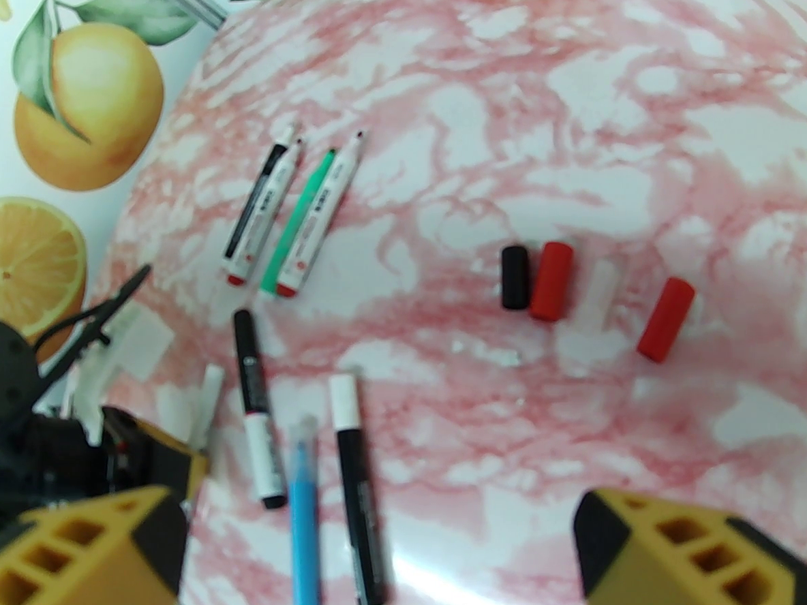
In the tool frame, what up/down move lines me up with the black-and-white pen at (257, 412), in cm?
10.9 centimeters down.
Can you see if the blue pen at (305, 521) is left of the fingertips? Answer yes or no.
Yes.
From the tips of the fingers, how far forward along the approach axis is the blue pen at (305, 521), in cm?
10.1 centimeters.
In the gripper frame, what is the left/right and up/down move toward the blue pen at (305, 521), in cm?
4.7 centimeters left, 14.1 centimeters down.
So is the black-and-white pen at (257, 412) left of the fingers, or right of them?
Left.
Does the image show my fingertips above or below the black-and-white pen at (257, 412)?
Below.
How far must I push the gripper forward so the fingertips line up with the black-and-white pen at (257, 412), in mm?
164 millimeters.
